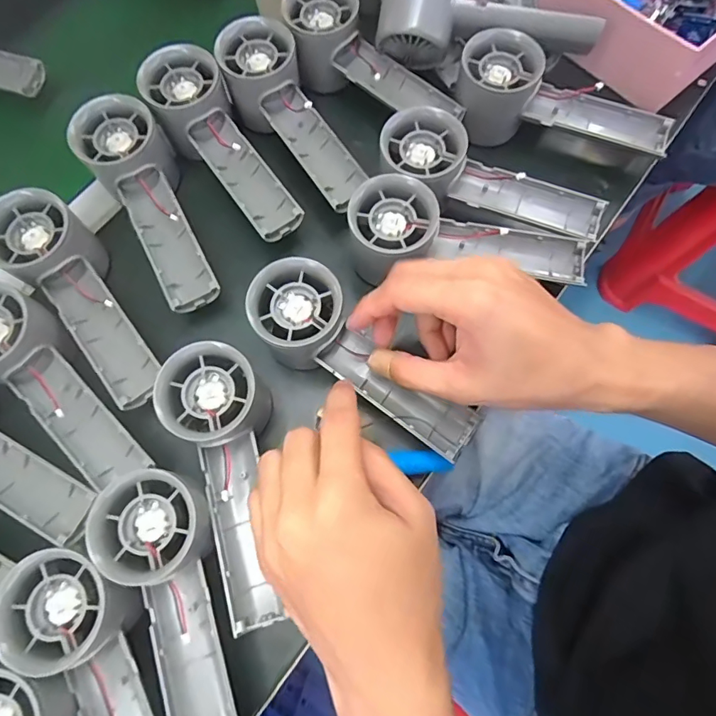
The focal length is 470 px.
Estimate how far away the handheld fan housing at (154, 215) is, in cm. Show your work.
Edge pixels: (90, 100), (215, 299)
Physical span ≈ 16.5 cm
Span in the image = sqrt((215 - 90)^2 + (299 - 100)^2) = 235 px
Distance = focal length * physical span / span in the image = 470 * 16.5 / 235 = 33.0 cm
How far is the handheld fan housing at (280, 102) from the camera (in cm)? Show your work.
Edge pixels: (239, 18), (341, 213)
Physical span ≈ 16.4 cm
Span in the image = sqrt((341 - 239)^2 + (213 - 18)^2) = 220 px
Distance = focal length * physical span / span in the image = 470 * 16.4 / 220 = 35.0 cm
